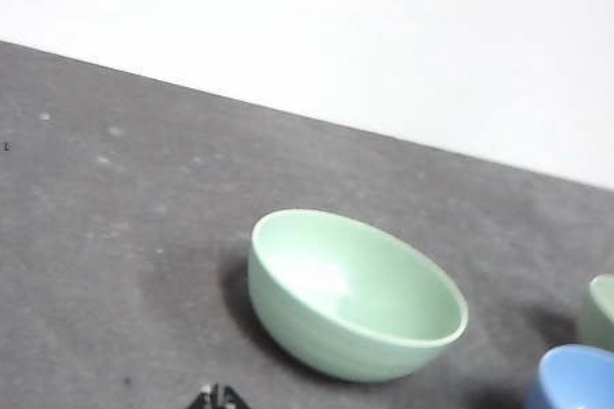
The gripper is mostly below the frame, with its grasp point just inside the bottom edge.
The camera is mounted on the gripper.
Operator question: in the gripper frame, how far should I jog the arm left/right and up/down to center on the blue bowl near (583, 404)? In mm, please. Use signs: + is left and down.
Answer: -228, 134
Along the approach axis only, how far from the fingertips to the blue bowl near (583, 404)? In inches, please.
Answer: 8.7
